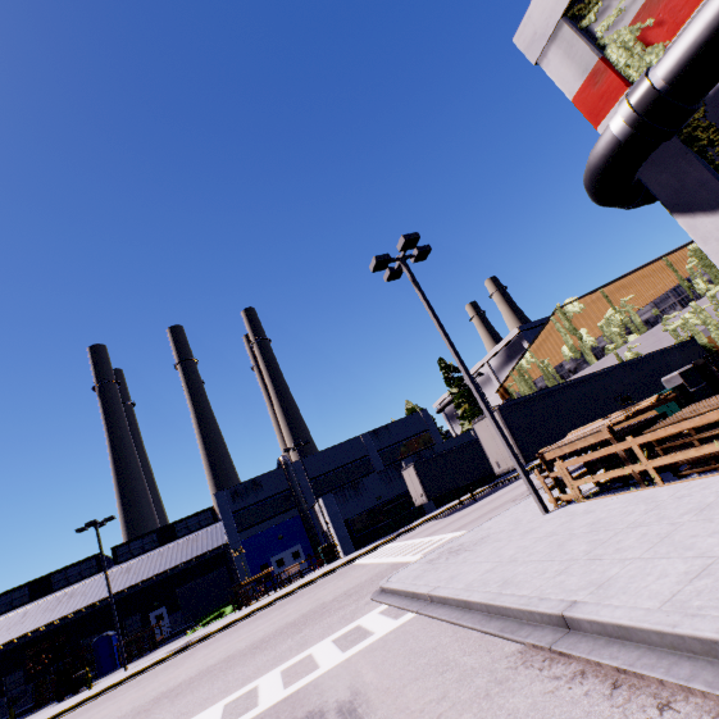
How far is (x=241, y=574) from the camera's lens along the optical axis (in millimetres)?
37499

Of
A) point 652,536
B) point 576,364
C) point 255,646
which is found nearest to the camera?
point 652,536

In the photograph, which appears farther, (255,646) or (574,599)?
(255,646)

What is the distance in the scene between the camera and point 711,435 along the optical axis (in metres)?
8.66

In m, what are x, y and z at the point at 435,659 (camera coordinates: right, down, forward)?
(1.24, 4.89, 6.66)

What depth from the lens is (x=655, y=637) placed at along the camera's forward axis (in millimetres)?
4128

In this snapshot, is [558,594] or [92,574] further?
[92,574]

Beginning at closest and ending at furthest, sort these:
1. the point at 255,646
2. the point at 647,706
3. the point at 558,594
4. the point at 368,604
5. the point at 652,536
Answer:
the point at 647,706, the point at 558,594, the point at 652,536, the point at 368,604, the point at 255,646

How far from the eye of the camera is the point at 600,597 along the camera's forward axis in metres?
5.32

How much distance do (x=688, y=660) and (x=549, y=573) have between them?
3486 mm

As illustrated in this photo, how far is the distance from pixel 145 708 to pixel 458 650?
44.4 ft

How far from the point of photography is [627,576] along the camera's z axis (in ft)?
18.2

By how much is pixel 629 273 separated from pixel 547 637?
27.7 meters

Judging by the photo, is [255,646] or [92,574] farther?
[92,574]

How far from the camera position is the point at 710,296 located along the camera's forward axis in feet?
74.7

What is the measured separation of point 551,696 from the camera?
4337 millimetres

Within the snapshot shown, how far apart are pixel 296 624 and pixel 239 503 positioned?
26693 mm

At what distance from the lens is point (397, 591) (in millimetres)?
11833

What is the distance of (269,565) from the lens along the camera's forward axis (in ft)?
126

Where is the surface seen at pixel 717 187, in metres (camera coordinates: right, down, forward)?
(6.70, -3.20, 7.53)

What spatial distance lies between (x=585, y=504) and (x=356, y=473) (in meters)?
34.9

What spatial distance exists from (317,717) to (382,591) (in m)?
7.08

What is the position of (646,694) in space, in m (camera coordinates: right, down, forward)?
(2.65, 3.08, 3.72)
